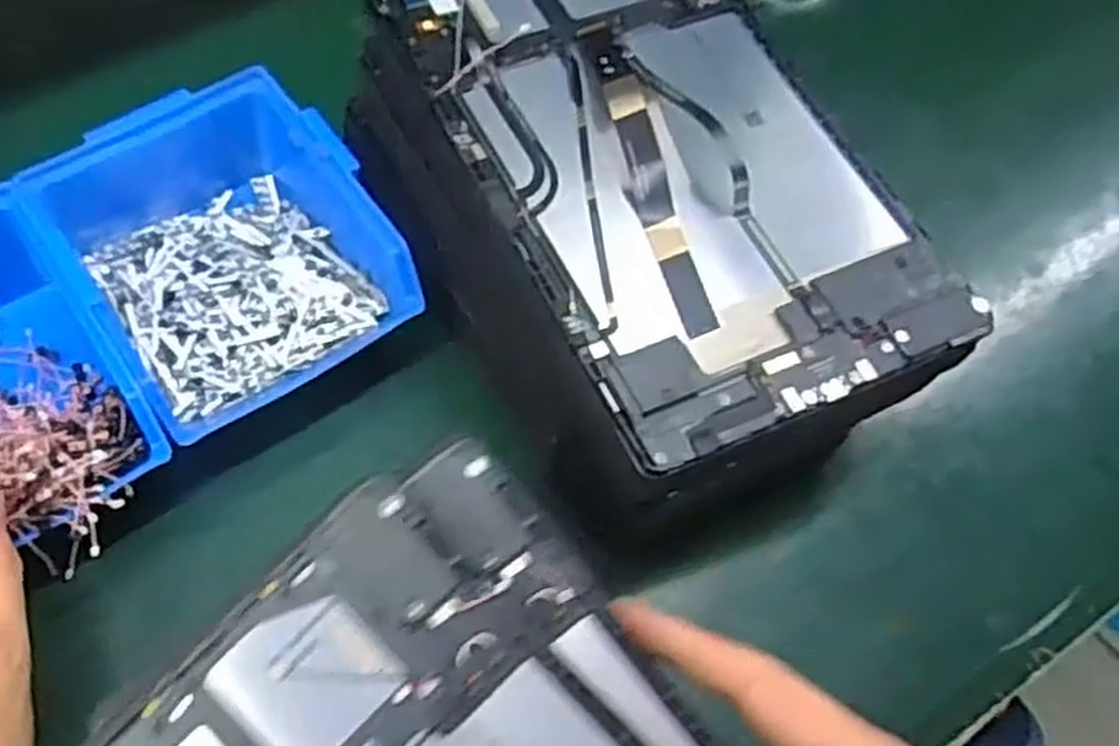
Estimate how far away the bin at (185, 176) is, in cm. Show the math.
Endpoints: (143, 106), (308, 382)
Actual span ≈ 14.3 cm
Span in the image = √((308 − 143)² + (382 − 106)²) = 322 px
Focal length ≈ 930 px
Depth = focal length × actual span ÷ span in the image = 930 × 14.3 ÷ 322 = 41.3 cm
